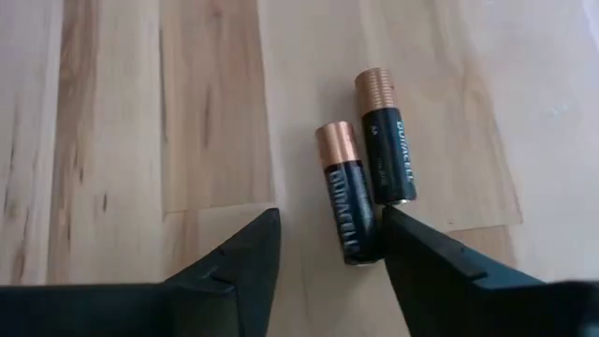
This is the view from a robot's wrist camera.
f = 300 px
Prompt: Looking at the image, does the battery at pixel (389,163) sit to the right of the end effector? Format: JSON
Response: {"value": true}

